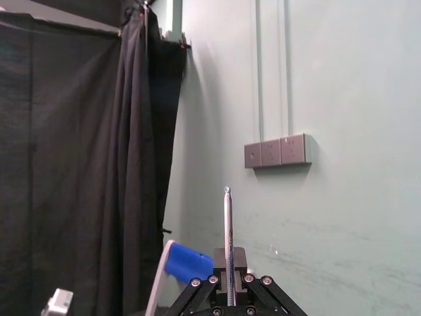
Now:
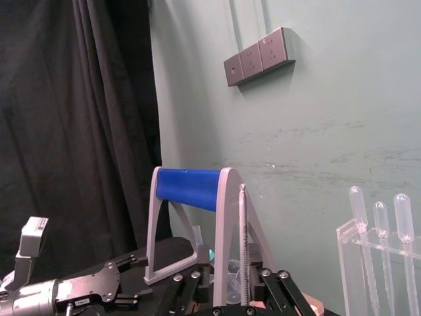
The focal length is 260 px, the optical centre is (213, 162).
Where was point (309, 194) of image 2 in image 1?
[309, 290]
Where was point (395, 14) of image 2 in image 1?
[404, 152]
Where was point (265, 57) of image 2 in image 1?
[284, 154]
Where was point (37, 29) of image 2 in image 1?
[81, 81]
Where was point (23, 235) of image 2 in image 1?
[50, 310]
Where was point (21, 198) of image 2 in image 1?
[17, 233]
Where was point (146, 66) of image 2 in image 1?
[168, 128]
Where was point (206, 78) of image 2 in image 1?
[223, 153]
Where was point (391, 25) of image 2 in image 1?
[400, 160]
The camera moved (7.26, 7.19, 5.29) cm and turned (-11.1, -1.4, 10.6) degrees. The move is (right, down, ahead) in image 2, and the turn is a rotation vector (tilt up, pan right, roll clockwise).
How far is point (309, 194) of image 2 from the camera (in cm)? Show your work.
Same point in image 1: (309, 290)
Lens distortion: small
With the camera's turn undone = (309, 290) rotated by (11.1, 1.4, -10.6) degrees = (326, 215)
Shift in y = 215 − 194 = 21 px
Pixels from centre = 215 − 162 = 53 px
Depth = (focal length × move down − pixels from centre × move ahead) ÷ shift = (260 × 7.19 − 53 × 5.29) ÷ 21 = (1869.4 − 280.37) ÷ 21 = 1589.03 ÷ 21 = 75.7 cm
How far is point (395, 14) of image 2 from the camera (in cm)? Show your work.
Same point in image 1: (404, 152)
Lens distortion: small
With the camera's turn undone = (404, 152) rotated by (11.1, 1.4, -10.6) degrees = (412, 62)
Shift in y = 62 − 14 = 48 px
Pixels from centre = 62 − 162 = -100 px
Depth = (focal length × move down − pixels from centre × move ahead) ÷ shift = (260 × 7.19 − (-100) × 5.29) ÷ 48 = (1869.4 − (-529)) ÷ 48 = 2398.4 ÷ 48 = 50.0 cm
